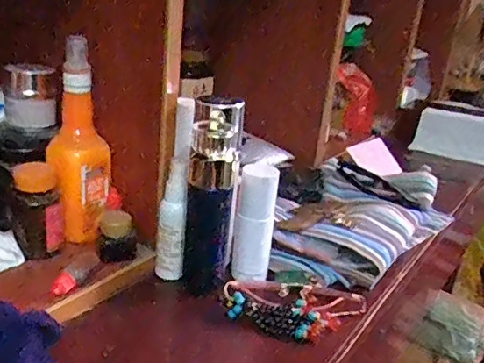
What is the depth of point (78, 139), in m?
0.483
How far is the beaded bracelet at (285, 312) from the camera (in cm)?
47.9
